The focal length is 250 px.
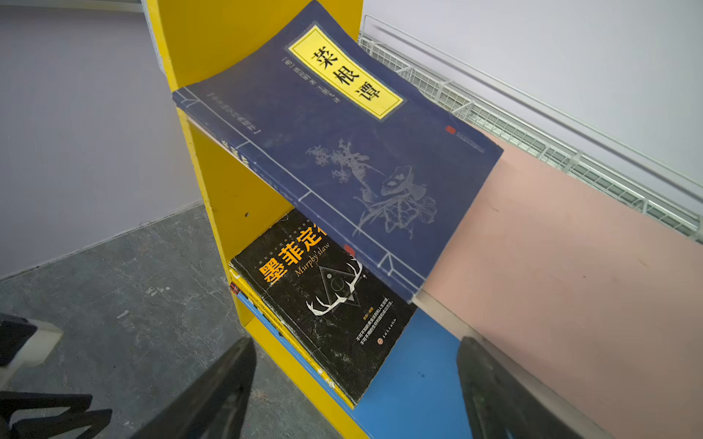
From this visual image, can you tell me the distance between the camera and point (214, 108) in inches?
6.20

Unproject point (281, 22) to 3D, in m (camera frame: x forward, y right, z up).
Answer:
(0.193, -0.059, 0.139)

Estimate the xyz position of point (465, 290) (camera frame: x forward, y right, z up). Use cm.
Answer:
(12.0, 5.3, -3.6)

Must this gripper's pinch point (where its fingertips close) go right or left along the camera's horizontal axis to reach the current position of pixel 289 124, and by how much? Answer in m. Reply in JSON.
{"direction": "left", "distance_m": 0.041}

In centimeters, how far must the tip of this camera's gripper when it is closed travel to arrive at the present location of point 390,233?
5.4

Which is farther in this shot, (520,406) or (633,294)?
(633,294)

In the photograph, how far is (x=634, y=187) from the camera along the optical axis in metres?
0.28

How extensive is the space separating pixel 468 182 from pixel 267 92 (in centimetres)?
14.4

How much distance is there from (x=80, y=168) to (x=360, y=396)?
0.57m

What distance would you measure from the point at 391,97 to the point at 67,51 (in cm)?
48.7

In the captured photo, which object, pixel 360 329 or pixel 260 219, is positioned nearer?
pixel 360 329

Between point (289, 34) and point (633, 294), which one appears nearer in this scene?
point (633, 294)

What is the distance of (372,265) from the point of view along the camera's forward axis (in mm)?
113

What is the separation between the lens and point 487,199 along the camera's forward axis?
0.17 metres

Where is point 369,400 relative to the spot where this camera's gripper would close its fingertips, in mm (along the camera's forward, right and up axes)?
(211, 18, -170)

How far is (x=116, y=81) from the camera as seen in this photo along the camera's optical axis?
40.2 centimetres

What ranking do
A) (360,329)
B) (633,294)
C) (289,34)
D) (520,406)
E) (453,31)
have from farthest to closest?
1. (453,31)
2. (360,329)
3. (289,34)
4. (633,294)
5. (520,406)

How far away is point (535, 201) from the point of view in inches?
7.21

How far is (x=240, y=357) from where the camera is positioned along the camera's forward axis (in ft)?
0.28

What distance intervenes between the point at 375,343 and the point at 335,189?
0.21m

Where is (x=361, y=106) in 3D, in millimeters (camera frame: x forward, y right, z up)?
(173, 5, 69)

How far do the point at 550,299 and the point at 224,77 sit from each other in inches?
9.39

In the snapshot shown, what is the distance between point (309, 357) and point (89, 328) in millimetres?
411

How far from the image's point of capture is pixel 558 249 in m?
0.15

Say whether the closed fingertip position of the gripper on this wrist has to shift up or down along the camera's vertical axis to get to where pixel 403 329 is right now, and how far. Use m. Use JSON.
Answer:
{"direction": "down", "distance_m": 0.081}

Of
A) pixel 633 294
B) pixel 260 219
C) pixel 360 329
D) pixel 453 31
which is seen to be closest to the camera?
pixel 633 294

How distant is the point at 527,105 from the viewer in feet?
1.09
